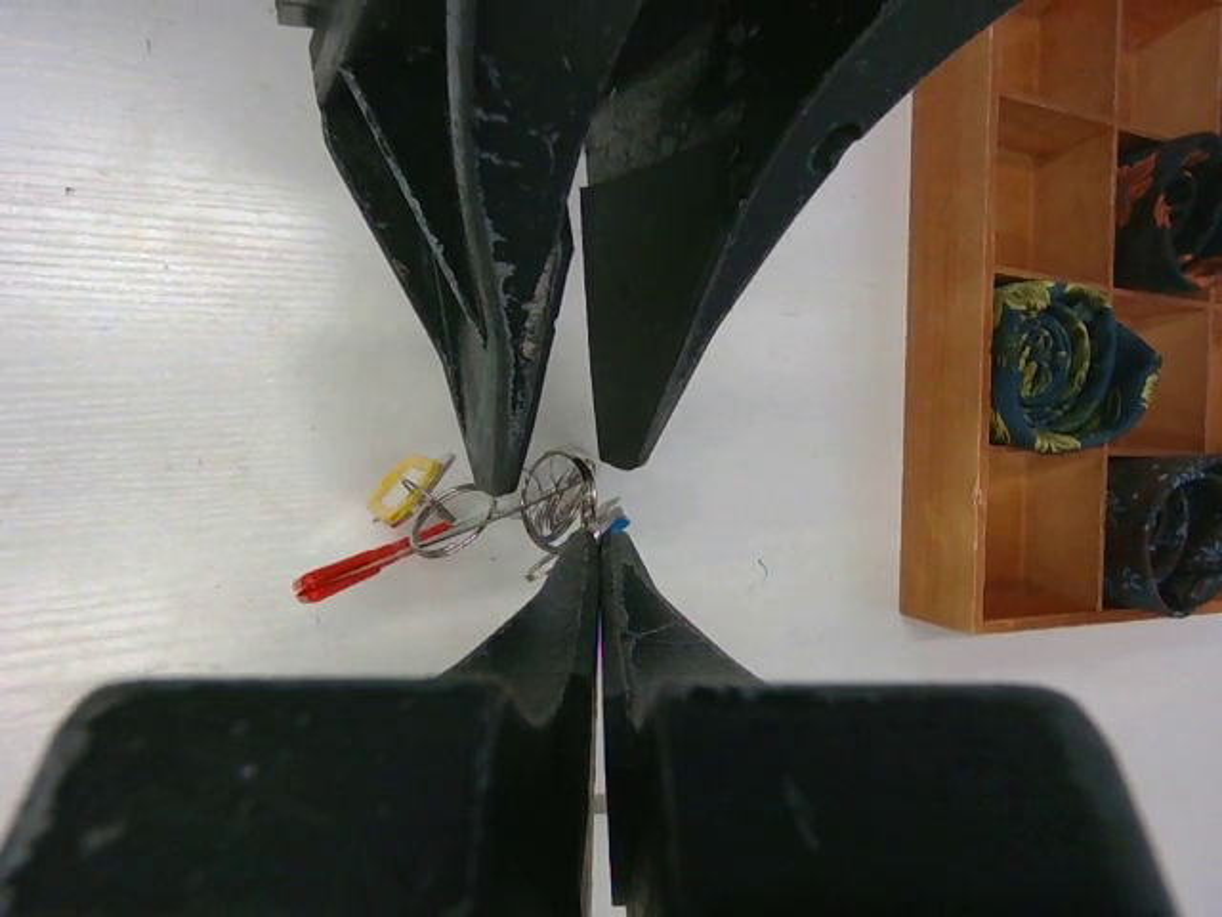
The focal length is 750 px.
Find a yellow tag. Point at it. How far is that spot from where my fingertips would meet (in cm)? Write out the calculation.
Where the fingertips would meet: pixel (601, 545), depth ≈ 14.9 cm
Yellow tag: pixel (405, 493), depth ≈ 28.6 cm
Forward = object depth - fingertip depth = 28.6 - 14.9 = 13.7 cm
Right of the fingertips ≈ -7.7 cm
Down from the fingertips ≈ -0.4 cm
Straight-line distance = √(forward² + right² + down²) = √(13.7² + (-7.7)² + (-0.4)²) = 15.7 cm
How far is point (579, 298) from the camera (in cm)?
31.8
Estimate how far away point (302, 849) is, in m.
0.03
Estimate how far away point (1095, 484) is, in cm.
38.1
